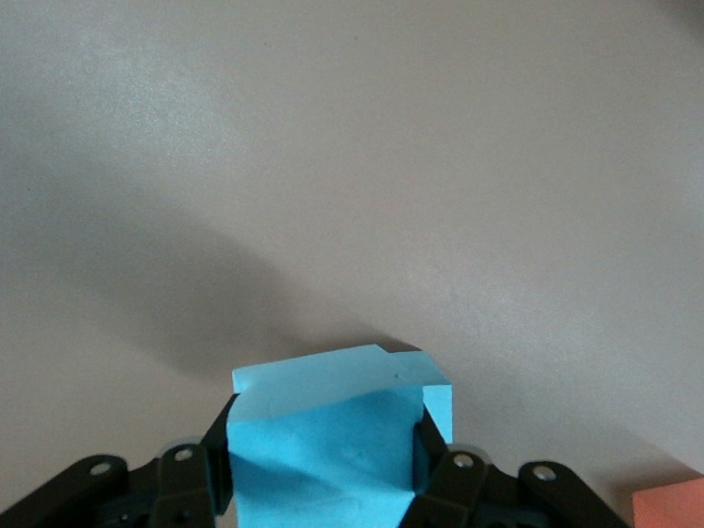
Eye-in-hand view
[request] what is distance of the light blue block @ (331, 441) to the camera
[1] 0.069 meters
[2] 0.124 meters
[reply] 2
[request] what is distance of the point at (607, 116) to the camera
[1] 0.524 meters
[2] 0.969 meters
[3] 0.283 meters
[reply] 3
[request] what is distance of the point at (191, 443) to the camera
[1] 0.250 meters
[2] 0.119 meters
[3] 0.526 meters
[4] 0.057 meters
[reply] 2
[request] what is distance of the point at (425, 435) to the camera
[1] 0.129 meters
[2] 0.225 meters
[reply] 1
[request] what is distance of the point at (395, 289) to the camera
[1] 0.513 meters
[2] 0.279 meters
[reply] 2
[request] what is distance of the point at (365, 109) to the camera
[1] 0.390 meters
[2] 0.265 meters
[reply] 2
